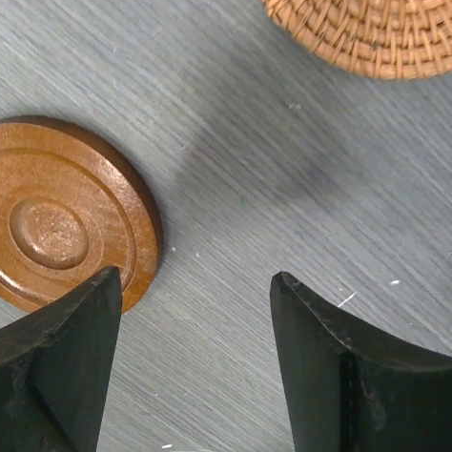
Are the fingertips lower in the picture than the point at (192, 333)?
No.
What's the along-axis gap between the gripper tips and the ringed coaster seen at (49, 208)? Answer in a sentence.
Measured along the approach axis, the fingertips are short of the ringed coaster seen at (49, 208) by 4.8 cm.
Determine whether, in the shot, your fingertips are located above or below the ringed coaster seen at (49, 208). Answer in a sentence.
In the shot, the fingertips are below the ringed coaster seen at (49, 208).
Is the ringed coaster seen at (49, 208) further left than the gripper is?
Yes.
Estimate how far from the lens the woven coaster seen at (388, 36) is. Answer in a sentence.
The woven coaster seen at (388, 36) has a depth from the camera of 13.4 cm.
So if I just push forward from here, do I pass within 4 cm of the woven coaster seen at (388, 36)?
No.
